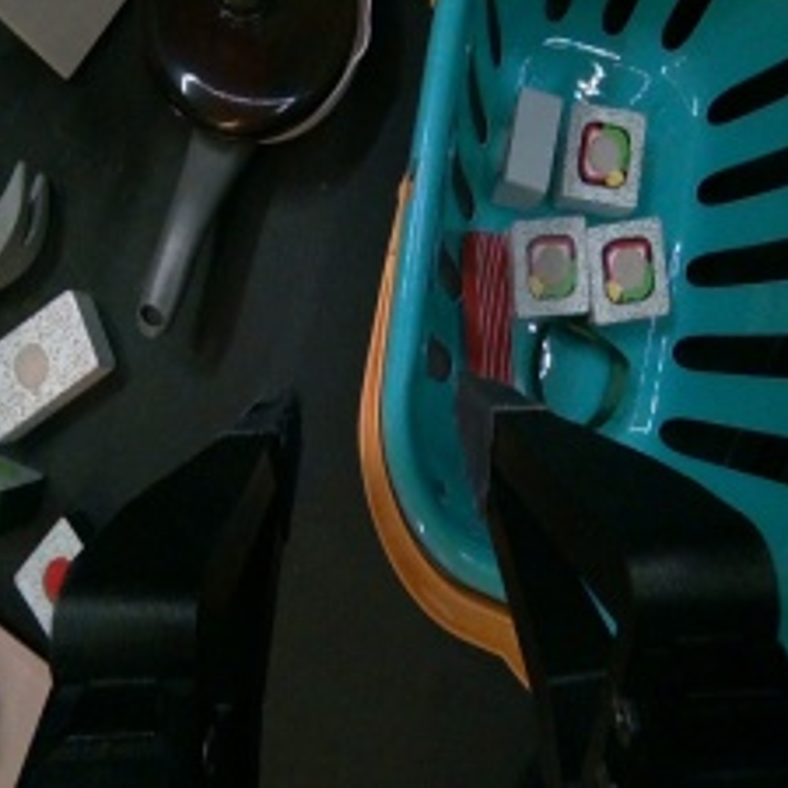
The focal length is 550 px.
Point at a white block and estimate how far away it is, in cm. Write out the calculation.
Pixel: (527, 176)
Edges: (509, 145), (550, 154)
Size in the image = sqrt((550 - 509)^2 + (154 - 145)^2) = 42 px
True size: about 2.1 cm
Distance = focal length * true size / size in the image = 550 * 2.1 / 42 = 27.5 cm
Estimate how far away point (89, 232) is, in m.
0.309
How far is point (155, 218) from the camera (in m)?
0.306
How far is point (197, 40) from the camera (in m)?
0.264
